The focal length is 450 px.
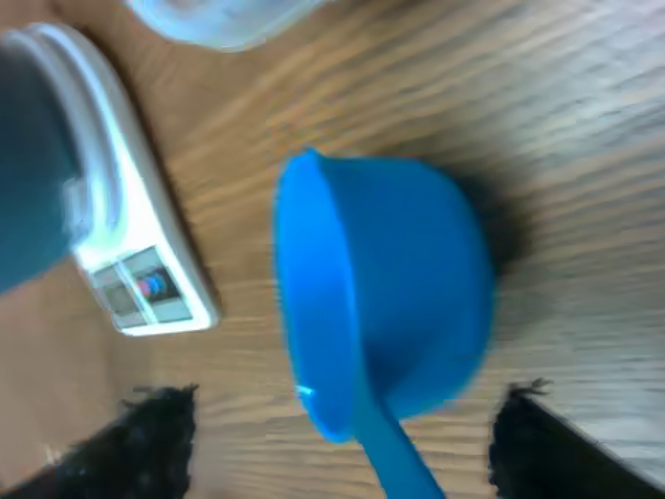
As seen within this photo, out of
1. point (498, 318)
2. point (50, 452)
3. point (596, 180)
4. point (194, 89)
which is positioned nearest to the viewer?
point (596, 180)

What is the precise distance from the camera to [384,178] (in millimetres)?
122

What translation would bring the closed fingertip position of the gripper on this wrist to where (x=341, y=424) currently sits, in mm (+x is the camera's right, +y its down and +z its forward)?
(-1, 17, 38)

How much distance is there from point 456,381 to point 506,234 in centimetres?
5.6

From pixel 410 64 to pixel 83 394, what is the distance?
0.635m

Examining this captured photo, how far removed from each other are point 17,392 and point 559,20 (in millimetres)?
1126

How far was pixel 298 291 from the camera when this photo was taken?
16.0cm

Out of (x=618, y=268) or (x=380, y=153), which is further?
(x=380, y=153)

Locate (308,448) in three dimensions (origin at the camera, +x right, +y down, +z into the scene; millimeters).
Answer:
(-15, 122, 277)

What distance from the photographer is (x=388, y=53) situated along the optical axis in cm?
15.8

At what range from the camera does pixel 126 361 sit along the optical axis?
451 mm

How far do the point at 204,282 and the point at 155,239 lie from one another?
3.9cm

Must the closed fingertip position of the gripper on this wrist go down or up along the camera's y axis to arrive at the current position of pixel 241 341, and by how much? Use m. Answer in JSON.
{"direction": "down", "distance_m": 0.024}

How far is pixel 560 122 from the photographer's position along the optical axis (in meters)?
0.128

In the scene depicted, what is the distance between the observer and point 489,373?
171 millimetres

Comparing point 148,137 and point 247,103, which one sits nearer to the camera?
point 247,103

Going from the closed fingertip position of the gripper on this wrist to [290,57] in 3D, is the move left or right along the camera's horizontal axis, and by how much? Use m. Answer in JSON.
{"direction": "left", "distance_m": 0.021}

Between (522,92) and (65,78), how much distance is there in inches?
9.63

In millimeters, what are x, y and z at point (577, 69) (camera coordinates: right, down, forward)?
(68, -50, 121)

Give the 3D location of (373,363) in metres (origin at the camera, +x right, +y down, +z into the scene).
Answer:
(0.010, 0.026, 0.104)

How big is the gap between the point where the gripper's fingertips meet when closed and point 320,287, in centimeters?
6.7

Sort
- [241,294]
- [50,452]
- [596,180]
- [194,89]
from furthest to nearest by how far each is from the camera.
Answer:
1. [50,452]
2. [241,294]
3. [194,89]
4. [596,180]

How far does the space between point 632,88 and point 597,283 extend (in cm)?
5.7

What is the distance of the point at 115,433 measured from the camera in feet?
0.235

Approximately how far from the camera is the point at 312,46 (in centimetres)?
17.9

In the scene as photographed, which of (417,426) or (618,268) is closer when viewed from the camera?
(618,268)

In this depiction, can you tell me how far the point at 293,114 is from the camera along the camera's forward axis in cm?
19.8
